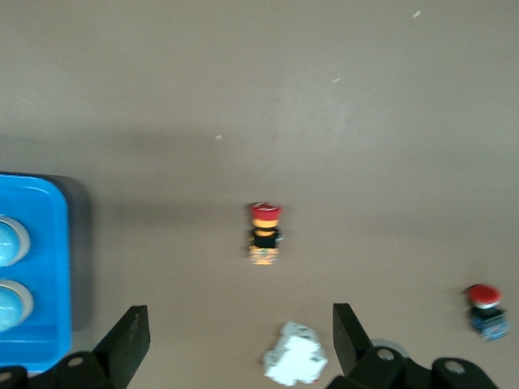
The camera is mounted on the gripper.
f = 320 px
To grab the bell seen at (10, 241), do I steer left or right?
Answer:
left
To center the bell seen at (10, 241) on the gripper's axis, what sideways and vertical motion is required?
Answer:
left 29.3 cm; down 2.0 cm
